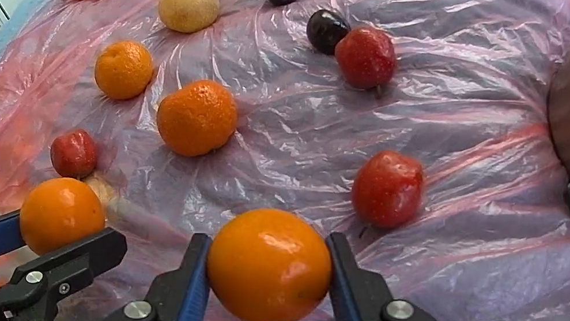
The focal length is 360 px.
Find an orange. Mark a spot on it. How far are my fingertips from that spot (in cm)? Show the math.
Where the fingertips would meet: pixel (270, 247), depth: about 12.9 cm
Orange: pixel (270, 267), depth: about 9.3 cm
Ahead = object depth - fingertip depth = 9.3 - 12.9 = -3.6 cm
Right of the fingertips: about 0.0 cm
Down from the fingertips: about -0.5 cm
Straight-line distance = sqrt(ahead^2 + right^2 + down^2) = sqrt((-3.6)^2 + 0.0^2 + (-0.5)^2) = 3.6 cm
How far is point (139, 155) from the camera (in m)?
0.21
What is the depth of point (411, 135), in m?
0.17
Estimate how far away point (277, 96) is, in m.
0.21
